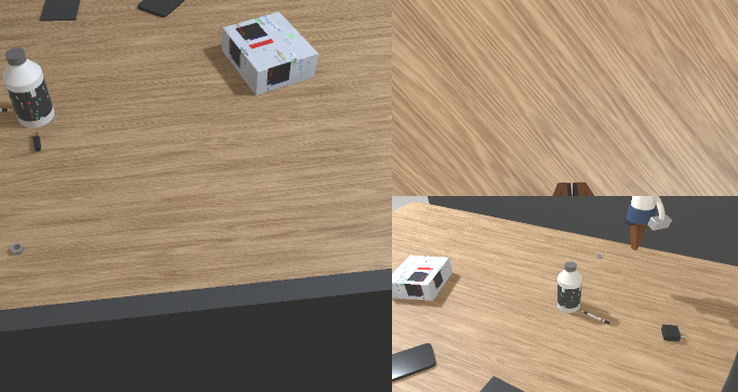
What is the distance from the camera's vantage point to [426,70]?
208 millimetres

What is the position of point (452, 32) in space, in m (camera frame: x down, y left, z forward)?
(-0.040, 0.070, 0.204)

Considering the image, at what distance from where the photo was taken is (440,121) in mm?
217

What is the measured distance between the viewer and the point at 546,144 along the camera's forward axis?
0.225 meters

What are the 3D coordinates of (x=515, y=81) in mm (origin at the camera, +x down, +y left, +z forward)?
(-11, 32, 213)

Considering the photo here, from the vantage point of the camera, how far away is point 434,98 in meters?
0.213

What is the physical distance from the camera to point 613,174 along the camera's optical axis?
233mm

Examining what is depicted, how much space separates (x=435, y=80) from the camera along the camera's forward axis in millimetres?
210

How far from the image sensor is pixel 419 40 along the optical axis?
204 millimetres

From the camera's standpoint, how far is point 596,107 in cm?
22.0

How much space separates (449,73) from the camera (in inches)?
8.25

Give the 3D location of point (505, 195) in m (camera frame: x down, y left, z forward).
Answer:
(0.070, 0.043, 0.232)
